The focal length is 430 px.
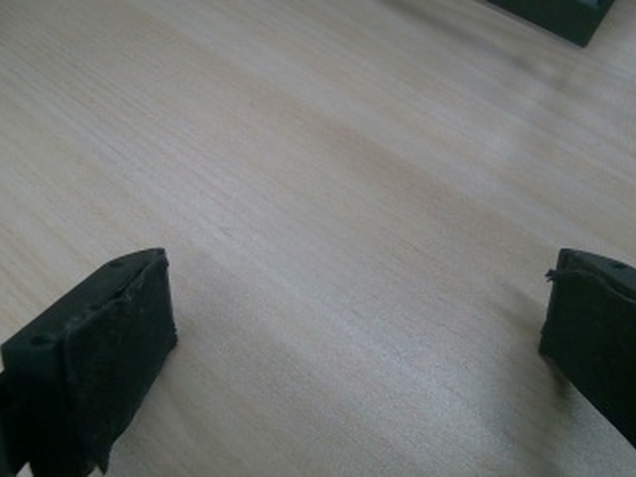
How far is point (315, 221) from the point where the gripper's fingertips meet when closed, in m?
0.015

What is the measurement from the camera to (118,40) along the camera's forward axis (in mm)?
149

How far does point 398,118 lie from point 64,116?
103mm

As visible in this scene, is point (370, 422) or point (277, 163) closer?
point (370, 422)

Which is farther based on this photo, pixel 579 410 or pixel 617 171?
pixel 617 171

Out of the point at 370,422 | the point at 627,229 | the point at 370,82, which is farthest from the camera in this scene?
the point at 370,82

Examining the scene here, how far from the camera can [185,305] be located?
4.12 inches

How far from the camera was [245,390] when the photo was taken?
0.314ft

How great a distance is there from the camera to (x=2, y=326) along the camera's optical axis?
0.102 meters

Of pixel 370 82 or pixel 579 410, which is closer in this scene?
pixel 579 410

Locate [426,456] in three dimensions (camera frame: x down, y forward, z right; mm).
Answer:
(46, 90, 23)

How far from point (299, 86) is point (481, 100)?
5.8 centimetres

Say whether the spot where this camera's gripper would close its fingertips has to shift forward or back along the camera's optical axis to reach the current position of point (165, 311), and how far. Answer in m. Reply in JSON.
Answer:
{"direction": "back", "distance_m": 0.029}

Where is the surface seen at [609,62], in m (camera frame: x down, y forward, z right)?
(-0.059, 0.144, 0.098)

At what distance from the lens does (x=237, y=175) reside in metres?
0.122

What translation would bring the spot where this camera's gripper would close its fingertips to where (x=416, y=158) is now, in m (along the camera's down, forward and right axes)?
(-0.030, 0.013, 0.019)

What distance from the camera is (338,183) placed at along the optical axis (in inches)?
4.77

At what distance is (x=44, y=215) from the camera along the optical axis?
0.380 ft

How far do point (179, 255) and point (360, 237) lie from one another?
47 millimetres

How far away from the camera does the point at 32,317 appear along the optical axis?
102 millimetres

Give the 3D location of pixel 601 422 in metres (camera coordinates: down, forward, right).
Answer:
(0.040, 0.093, 0.062)

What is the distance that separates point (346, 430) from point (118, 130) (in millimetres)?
106

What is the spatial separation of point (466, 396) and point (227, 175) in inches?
3.28

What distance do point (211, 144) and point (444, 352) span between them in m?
0.086

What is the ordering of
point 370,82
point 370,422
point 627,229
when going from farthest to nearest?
point 370,82 → point 627,229 → point 370,422

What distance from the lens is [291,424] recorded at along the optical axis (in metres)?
0.093

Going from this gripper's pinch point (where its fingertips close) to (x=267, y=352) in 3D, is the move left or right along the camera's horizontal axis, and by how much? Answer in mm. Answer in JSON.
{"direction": "left", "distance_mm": 21}
